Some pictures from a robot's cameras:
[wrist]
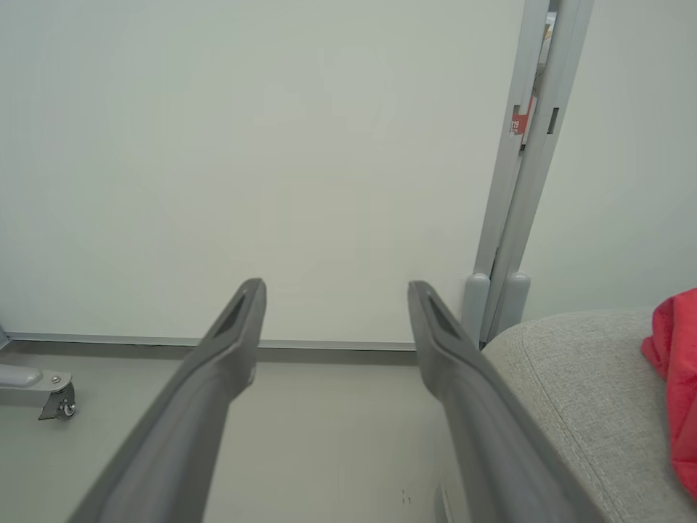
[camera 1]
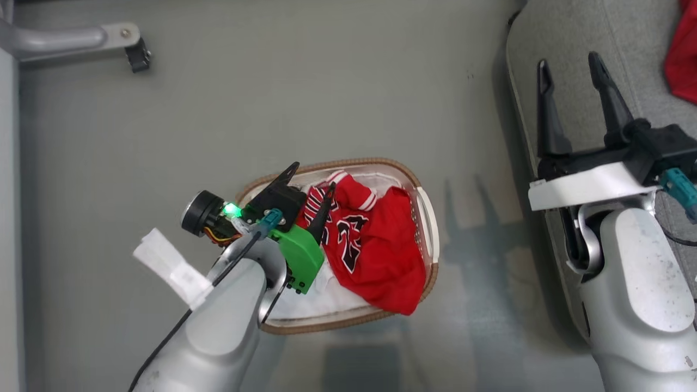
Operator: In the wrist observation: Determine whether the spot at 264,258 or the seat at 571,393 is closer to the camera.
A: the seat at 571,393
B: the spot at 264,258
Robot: A
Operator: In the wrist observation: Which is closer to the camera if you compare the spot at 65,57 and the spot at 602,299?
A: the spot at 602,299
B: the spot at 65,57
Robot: B
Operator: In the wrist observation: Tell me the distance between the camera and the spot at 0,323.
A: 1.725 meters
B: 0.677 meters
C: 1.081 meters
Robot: B
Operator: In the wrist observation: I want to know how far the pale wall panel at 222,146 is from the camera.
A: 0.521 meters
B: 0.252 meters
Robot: A
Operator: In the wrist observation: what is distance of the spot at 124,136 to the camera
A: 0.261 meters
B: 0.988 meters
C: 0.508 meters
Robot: C
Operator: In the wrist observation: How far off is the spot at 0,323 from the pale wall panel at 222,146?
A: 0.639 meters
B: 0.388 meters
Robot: A
